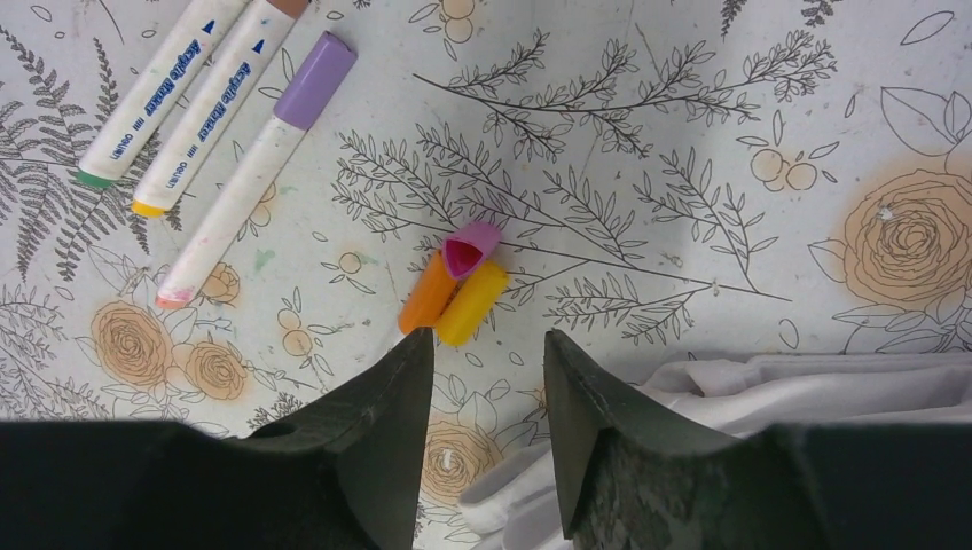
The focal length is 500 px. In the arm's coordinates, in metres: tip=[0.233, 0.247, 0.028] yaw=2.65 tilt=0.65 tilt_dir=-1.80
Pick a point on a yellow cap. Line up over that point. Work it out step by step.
Yellow cap: at (484, 287)
Where the gripper would land: (503, 310)
Offset right in the picture ≈ -0.006 m
Offset up in the picture ≈ 0.011 m
Picture right, in the arm's axes = (cos(yaw), sin(yaw)) = (cos(2.65), sin(2.65)) = (-0.882, 0.472)
Picture up, in the arm's axes = (-sin(yaw), cos(yaw)) = (-0.472, -0.882)
Move = offset right × picture right + offset up × picture up = -0.006 × (-0.882, 0.472) + 0.011 × (-0.472, -0.882) = (0.000, -0.013) m
Goal = tip + move = (0.233, 0.247) + (0.000, -0.013) = (0.233, 0.234) m
Distance to move = √(0.000² + (-0.013)²) = 0.013 m
Lined up to begin with (within 0.02 m)? 0.013 < 0.02, so yes
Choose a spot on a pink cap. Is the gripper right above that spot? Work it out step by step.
Pink cap: at (470, 243)
Where the gripper would land: (503, 310)
Offset right in the picture ≈ -0.004 m
Offset up in the picture ≈ 0.029 m
Picture right, in the arm's axes = (cos(yaw), sin(yaw)) = (cos(2.65), sin(2.65)) = (-0.882, 0.472)
Picture up, in the arm's axes = (-sin(yaw), cos(yaw)) = (-0.472, -0.882)
Move = offset right × picture right + offset up × picture up = -0.004 × (-0.882, 0.472) + 0.029 × (-0.472, -0.882) = (-0.010, -0.027) m
Goal = tip + move = (0.233, 0.247) + (-0.010, -0.027) = (0.223, 0.220) m
Distance to move = √((-0.010)² + (-0.027)²) = 0.029 m
Lined up (within 0.02 m)? 0.029 ≥ 0.02, so no
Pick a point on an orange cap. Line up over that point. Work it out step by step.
Orange cap: at (426, 303)
Where the gripper would land: (503, 310)
Offset right in the picture ≈ -0.025 m
Offset up in the picture ≈ 0.005 m
Picture right, in the arm's axes = (cos(yaw), sin(yaw)) = (cos(2.65), sin(2.65)) = (-0.882, 0.472)
Picture up, in the arm's axes = (-sin(yaw), cos(yaw)) = (-0.472, -0.882)
Move = offset right × picture right + offset up × picture up = -0.025 × (-0.882, 0.472) + 0.005 × (-0.472, -0.882) = (0.020, -0.016) m
Goal = tip + move = (0.233, 0.247) + (0.020, -0.016) = (0.253, 0.231) m
Distance to move = √(0.020² + (-0.016)²) = 0.026 m
Lined up to begin with (within 0.02 m)? 0.026 ≥ 0.02, so no
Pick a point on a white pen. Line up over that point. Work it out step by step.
White pen: at (220, 100)
Where the gripper would land: (503, 310)
Offset right in the picture ≈ -0.094 m
Offset up in the picture ≈ 0.072 m
Picture right, in the arm's axes = (cos(yaw), sin(yaw)) = (cos(2.65), sin(2.65)) = (-0.882, 0.472)
Picture up, in the arm's axes = (-sin(yaw), cos(yaw)) = (-0.472, -0.882)
Move = offset right × picture right + offset up × picture up = -0.094 × (-0.882, 0.472) + 0.072 × (-0.472, -0.882) = (0.049, -0.108) m
Goal = tip + move = (0.233, 0.247) + (0.049, -0.108) = (0.282, 0.139) m
Distance to move = √(0.049² + (-0.108)²) = 0.119 m
Lined up to begin with (within 0.02 m)? 0.119 ≥ 0.02, so no
